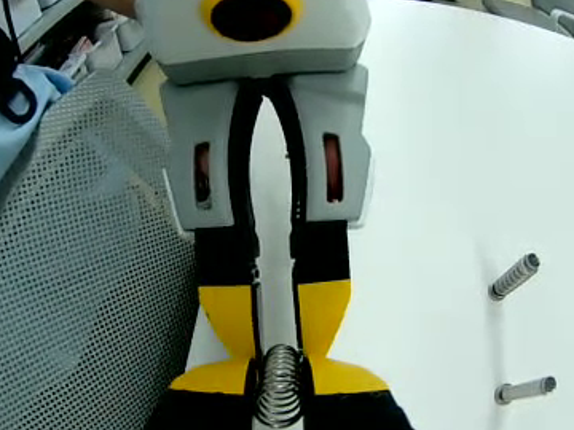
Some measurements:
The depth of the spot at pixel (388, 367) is 21.3 centimeters.
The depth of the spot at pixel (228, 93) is 12.5 centimeters.
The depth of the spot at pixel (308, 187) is 12.5 centimeters.
